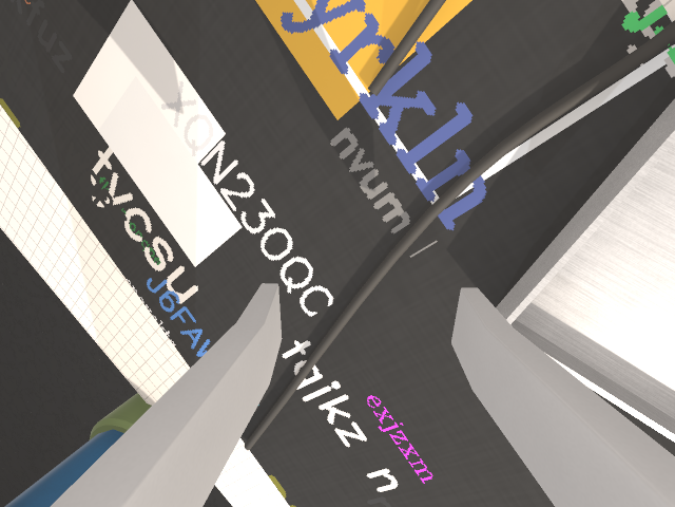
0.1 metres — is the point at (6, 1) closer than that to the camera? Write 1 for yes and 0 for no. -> 0
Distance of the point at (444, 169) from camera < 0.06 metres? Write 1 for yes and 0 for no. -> 0
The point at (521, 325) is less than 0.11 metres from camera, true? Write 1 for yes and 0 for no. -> 0
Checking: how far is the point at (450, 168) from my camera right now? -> 0.140 metres
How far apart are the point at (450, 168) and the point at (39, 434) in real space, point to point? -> 2.570 metres
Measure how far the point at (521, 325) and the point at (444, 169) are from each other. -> 0.071 metres
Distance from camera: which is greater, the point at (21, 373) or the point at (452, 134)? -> the point at (21, 373)
